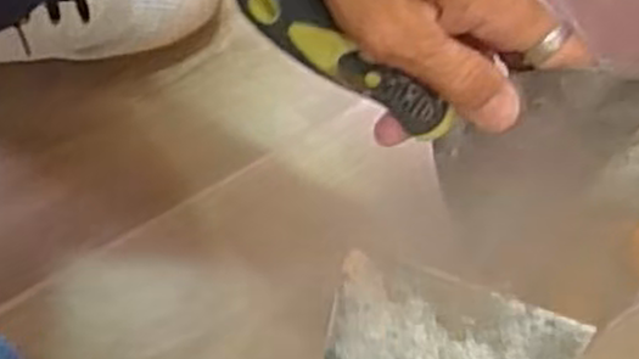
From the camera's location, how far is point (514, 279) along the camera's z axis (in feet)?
1.320

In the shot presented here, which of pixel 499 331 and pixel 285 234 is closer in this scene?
pixel 499 331

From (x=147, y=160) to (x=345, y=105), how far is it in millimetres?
136

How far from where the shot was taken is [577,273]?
0.389 meters

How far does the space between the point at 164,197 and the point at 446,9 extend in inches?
11.75

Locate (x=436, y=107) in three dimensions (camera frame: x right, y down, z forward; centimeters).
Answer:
(4.7, -2.9, 37.8)

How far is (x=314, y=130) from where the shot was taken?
0.611 metres

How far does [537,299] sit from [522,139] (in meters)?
0.071

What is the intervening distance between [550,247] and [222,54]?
30.6 centimetres

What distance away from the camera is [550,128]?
0.373m

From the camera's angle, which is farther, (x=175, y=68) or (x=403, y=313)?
(x=175, y=68)

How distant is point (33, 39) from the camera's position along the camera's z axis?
0.556m

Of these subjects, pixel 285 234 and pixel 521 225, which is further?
pixel 285 234

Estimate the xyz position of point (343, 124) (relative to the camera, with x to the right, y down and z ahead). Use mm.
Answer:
(15, -36, 610)

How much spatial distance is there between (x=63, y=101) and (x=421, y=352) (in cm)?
32.7

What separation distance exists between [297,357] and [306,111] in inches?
6.38

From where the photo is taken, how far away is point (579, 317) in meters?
0.393

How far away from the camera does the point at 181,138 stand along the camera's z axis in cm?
61.1

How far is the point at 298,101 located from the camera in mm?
615

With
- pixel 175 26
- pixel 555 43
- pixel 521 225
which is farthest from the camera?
pixel 175 26

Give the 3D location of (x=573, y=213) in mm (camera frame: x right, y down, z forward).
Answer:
(103, 14, 383)

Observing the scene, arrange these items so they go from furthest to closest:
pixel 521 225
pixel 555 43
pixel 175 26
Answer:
pixel 175 26
pixel 521 225
pixel 555 43

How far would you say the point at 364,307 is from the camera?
0.414m
